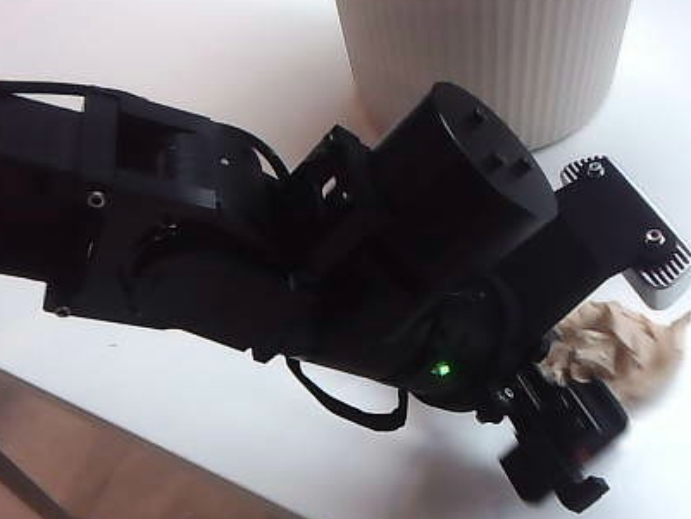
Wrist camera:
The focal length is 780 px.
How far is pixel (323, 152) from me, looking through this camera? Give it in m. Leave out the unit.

0.268

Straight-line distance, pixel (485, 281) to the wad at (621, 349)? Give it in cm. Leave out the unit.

13.6

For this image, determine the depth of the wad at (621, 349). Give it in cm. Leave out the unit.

41.4

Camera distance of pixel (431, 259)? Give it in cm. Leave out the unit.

25.2

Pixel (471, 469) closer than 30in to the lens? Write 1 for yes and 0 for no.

1

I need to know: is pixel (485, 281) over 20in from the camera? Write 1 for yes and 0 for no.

0

